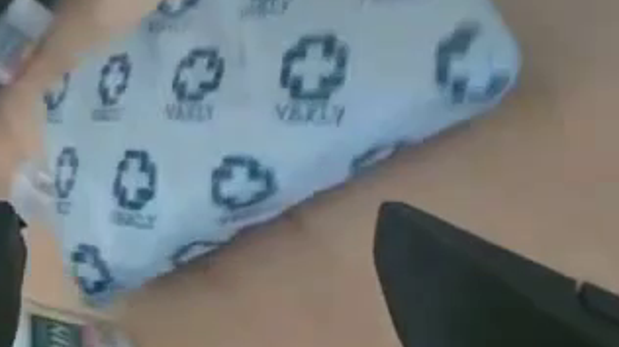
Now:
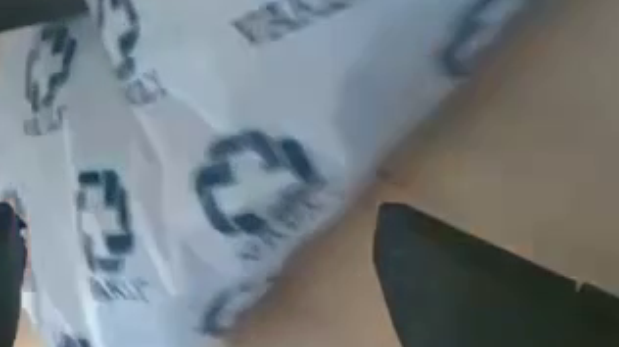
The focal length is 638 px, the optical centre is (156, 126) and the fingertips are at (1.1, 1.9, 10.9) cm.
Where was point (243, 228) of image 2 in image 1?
[227, 205]
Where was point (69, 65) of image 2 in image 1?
[126, 82]
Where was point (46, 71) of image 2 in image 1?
[114, 81]
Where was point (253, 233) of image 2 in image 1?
[230, 210]
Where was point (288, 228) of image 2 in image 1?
[247, 214]
